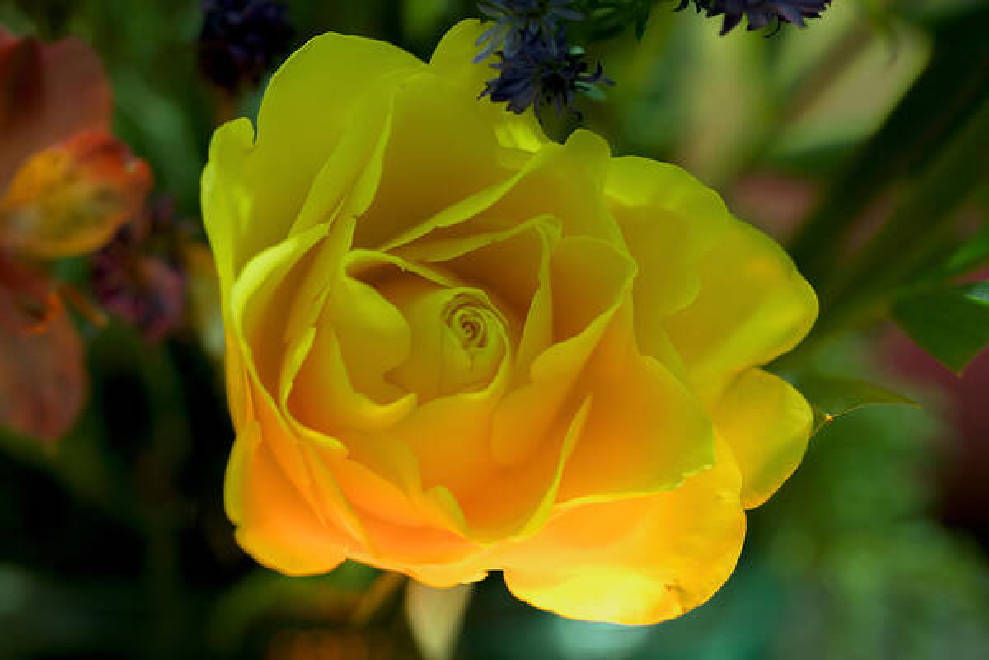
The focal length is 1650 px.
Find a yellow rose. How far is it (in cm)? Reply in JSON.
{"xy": [490, 344], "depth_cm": 21.8}
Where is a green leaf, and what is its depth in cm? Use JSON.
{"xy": [843, 396], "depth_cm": 23.8}
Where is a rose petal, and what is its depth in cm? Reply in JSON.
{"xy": [292, 141], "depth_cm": 21.3}
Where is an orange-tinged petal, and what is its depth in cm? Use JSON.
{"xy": [635, 551], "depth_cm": 22.0}
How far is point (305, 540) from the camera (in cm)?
21.4
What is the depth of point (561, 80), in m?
0.205
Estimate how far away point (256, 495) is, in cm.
20.7
